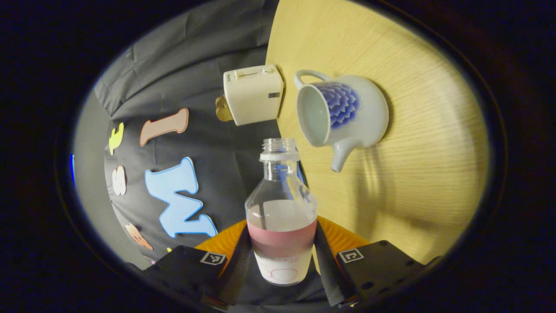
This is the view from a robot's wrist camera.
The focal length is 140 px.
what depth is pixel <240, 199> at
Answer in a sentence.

The camera is 47.8cm from pixel <240, 199>.

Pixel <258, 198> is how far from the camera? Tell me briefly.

Maybe 10.4cm.

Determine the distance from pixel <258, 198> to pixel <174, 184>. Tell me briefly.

Approximately 52.9cm.

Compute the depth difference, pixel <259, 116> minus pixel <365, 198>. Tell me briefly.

Something like 26.7cm.

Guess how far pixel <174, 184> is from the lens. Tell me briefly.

Around 43.4cm.

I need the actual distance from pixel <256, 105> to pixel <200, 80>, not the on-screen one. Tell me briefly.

Looks like 43.3cm.

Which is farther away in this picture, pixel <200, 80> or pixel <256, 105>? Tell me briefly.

Farther: pixel <200, 80>

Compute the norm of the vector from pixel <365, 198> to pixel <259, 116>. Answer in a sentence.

That's roughly 40.2cm.

